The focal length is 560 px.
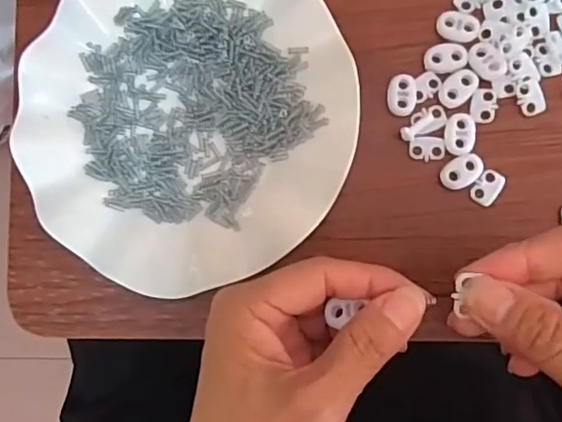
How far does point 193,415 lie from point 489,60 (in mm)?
233

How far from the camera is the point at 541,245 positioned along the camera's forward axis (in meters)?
0.22

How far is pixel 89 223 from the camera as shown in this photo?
307mm

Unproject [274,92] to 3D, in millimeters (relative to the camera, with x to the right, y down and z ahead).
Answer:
(-4, -66, 310)

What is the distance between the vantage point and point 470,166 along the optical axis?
0.30 m

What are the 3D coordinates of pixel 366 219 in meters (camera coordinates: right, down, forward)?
(0.047, 0.005, 0.315)

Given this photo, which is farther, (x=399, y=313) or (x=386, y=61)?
(x=386, y=61)

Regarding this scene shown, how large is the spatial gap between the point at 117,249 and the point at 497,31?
0.776 ft

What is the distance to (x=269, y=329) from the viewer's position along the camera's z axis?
0.741 feet

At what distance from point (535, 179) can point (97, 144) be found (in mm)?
240

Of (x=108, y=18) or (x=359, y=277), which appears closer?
(x=359, y=277)

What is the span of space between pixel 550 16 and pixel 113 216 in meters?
0.26

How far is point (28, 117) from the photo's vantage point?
12.20 inches

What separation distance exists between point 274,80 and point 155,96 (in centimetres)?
7.0

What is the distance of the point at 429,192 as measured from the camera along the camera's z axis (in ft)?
1.02

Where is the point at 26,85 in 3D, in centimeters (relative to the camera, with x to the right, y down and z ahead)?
(-14.4, -7.1, 31.1)

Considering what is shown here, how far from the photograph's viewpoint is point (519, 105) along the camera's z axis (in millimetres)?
306

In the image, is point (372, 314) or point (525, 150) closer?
point (372, 314)

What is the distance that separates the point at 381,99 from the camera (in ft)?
1.02

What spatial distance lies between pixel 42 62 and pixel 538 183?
28.0 centimetres

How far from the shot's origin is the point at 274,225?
11.76 inches
